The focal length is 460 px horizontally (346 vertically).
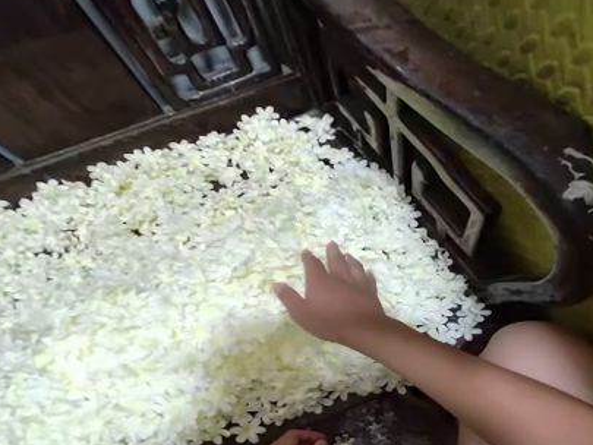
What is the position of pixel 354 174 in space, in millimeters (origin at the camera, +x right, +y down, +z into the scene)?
(68, -69, 552)

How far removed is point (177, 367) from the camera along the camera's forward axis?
381 millimetres

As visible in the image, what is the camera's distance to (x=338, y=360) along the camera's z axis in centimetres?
42.7

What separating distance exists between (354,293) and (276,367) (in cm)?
13.4

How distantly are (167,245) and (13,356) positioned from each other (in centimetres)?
20.4

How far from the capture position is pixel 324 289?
39.5 cm

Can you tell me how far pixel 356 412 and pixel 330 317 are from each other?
50.0cm

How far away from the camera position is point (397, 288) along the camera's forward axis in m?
0.49

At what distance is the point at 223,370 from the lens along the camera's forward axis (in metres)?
0.41

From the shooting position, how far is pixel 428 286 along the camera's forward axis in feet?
1.59

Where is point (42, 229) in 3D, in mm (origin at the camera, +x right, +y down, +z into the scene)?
(-303, 20, 635)

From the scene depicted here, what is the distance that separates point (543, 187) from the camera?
26.6 cm

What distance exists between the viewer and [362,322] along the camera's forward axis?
1.141ft

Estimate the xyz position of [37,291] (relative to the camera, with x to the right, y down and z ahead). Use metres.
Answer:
(-0.298, 0.110, 0.583)

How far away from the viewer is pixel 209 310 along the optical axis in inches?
15.89
